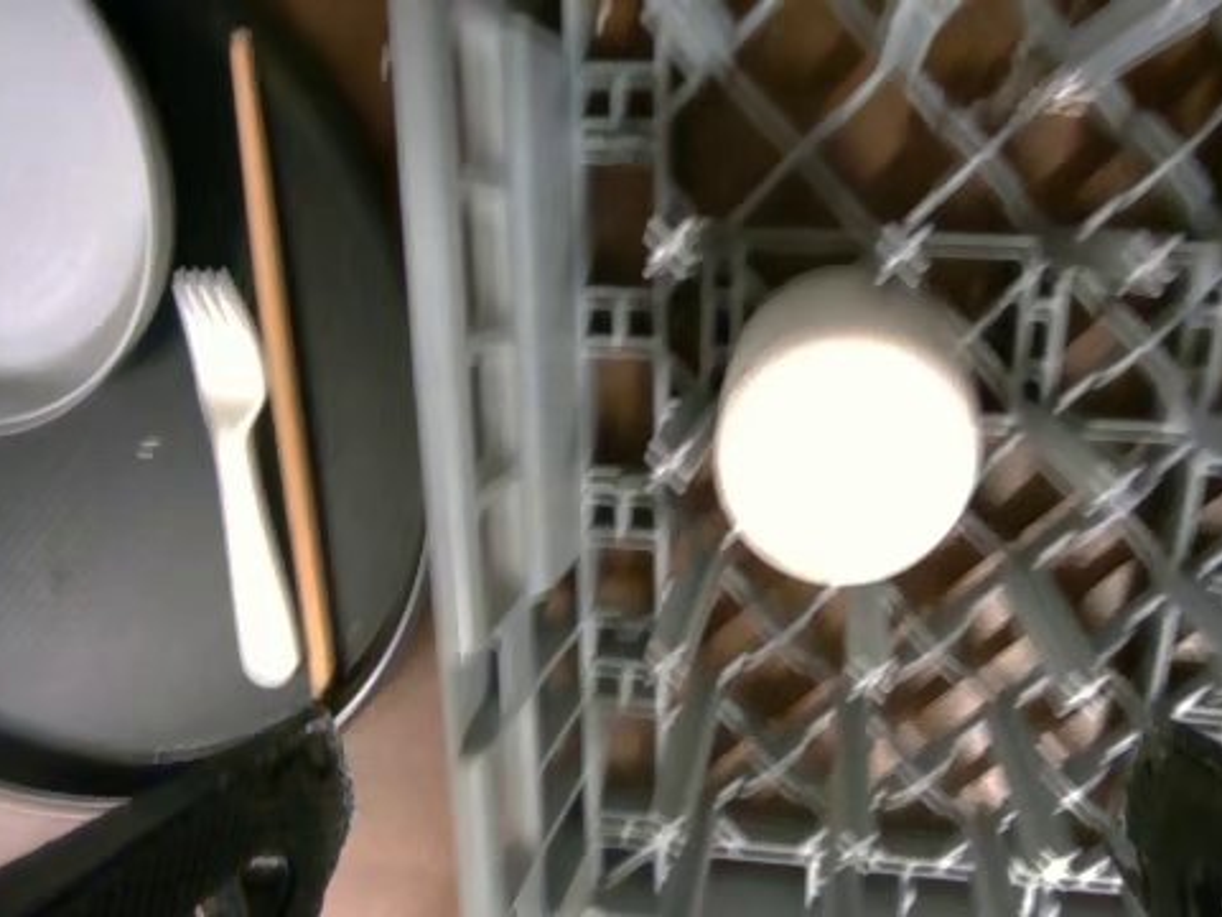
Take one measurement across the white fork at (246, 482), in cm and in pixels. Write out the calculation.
Actual size ≈ 16.5 cm
Edges: (208, 270), (283, 681)
Size in the image = √((283 - 208)² + (681 - 270)²) = 418 px
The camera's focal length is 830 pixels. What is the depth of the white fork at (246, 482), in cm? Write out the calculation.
Distance = focal length · actual size / size in the image = 830 · 16.5 / 418 = 32.8 cm
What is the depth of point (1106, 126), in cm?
24.9
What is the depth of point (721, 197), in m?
0.267
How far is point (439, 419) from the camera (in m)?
0.200
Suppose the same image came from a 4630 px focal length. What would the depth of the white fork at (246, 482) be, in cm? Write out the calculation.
Distance = focal length · actual size / size in the image = 4630 · 16.5 / 418 = 182.8 cm
